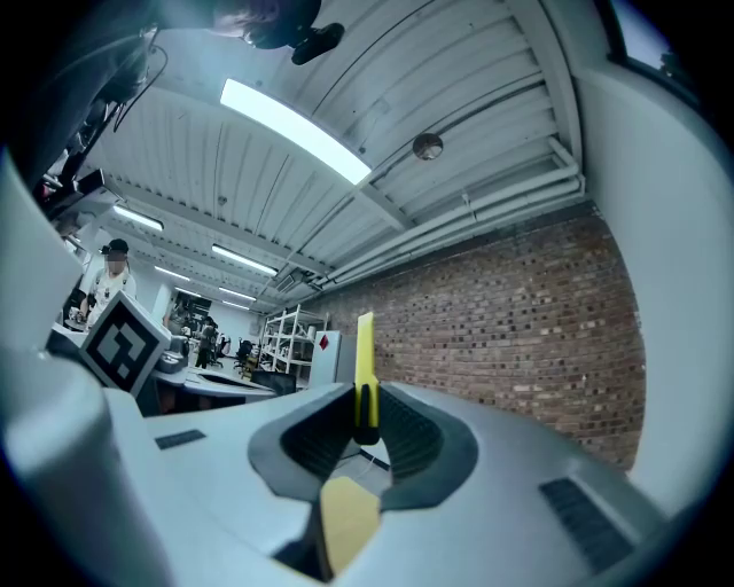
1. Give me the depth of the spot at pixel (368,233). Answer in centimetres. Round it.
About 222 cm
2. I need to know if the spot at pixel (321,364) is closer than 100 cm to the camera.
No
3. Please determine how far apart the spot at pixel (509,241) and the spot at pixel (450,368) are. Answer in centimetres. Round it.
About 127 cm
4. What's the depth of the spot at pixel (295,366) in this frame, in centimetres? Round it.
About 338 cm
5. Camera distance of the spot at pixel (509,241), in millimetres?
About 1282 mm
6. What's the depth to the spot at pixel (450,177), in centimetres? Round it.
About 132 cm
